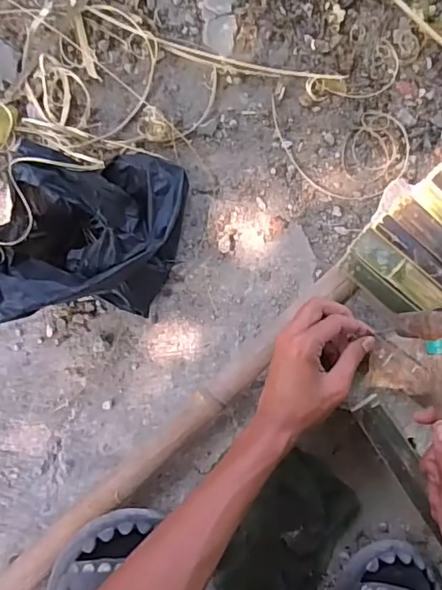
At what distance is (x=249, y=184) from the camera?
0.62m

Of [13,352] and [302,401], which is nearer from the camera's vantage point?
[302,401]

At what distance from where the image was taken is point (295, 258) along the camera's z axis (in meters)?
0.61

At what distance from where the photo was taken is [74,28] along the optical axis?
61.9 centimetres

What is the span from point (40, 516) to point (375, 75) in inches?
25.54

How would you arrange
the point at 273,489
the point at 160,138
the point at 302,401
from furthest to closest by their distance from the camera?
the point at 160,138
the point at 273,489
the point at 302,401

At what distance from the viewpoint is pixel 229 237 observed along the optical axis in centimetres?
61.6

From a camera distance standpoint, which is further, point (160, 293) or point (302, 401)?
point (160, 293)

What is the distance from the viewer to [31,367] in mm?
612

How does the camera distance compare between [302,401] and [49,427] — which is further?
[49,427]

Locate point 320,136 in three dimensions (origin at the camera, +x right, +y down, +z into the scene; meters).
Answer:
(0.122, -0.192, 0.637)

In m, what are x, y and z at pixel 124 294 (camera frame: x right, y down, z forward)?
(-0.104, 0.000, 0.586)

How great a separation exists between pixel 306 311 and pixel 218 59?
32.5 centimetres

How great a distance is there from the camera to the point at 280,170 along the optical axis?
62.4cm

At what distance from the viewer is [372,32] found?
640 millimetres

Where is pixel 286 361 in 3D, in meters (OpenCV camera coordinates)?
(0.063, 0.064, 0.494)

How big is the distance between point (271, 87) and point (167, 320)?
305mm

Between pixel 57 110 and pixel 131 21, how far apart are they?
0.13 metres

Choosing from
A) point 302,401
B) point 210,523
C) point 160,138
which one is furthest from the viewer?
point 160,138

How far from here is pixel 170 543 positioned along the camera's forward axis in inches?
15.88

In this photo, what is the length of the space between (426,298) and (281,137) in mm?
257

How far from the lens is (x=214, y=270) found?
0.61 meters

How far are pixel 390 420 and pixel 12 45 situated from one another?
58.6 cm
